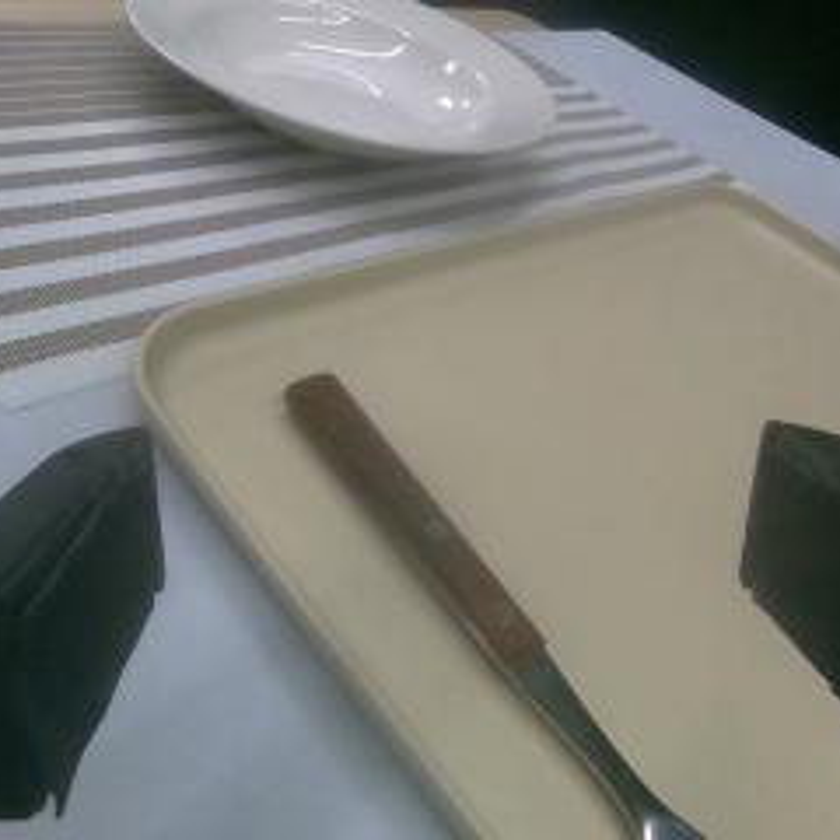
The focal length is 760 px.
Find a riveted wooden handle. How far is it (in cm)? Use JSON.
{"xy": [334, 421], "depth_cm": 21.4}
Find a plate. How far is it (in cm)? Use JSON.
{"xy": [365, 78], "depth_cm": 41.9}
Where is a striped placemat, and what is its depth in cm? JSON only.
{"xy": [85, 201], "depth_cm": 28.0}
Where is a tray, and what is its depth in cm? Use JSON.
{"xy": [572, 355], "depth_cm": 28.5}
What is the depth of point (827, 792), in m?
0.180
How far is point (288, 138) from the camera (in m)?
0.356
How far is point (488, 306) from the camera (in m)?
0.293
